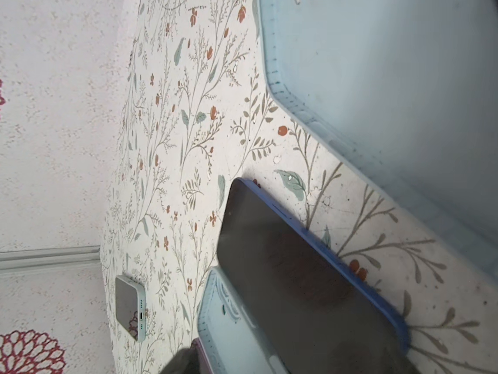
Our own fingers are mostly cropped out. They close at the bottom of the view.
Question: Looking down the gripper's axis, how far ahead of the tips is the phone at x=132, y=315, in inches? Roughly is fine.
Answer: 10 in.

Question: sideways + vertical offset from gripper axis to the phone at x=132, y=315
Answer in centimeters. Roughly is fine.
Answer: 23 cm left, 25 cm down.

